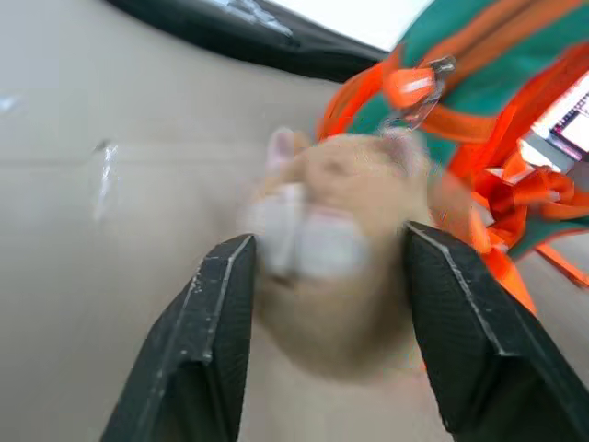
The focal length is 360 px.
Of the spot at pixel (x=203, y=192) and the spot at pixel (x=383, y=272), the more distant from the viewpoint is the spot at pixel (x=203, y=192).
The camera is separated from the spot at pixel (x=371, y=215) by 0.093 m.
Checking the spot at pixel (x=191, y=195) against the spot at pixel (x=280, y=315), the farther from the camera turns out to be the spot at pixel (x=191, y=195).
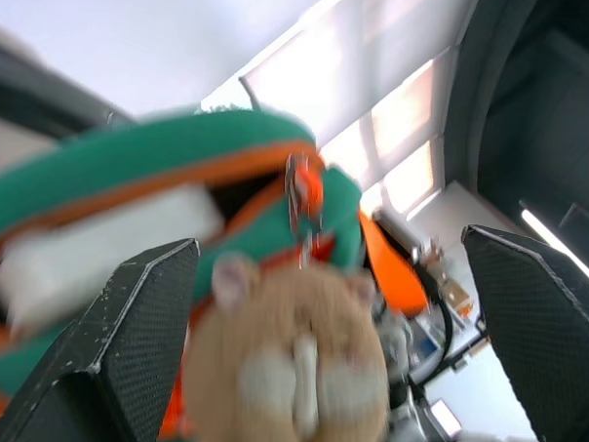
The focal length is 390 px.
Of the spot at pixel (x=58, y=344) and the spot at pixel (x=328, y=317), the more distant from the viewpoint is the spot at pixel (x=328, y=317).
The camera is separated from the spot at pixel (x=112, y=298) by 0.069 m.
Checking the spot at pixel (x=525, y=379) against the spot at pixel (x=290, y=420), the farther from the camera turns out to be the spot at pixel (x=290, y=420).
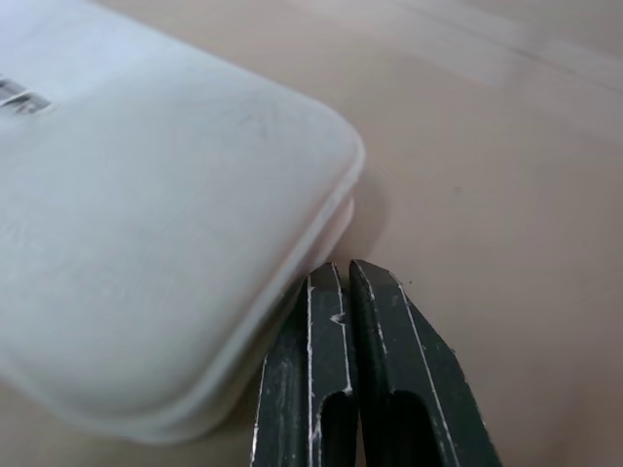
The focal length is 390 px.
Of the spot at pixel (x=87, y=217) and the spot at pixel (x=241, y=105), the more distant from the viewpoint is the spot at pixel (x=241, y=105).
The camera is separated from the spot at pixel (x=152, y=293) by 0.071 m.
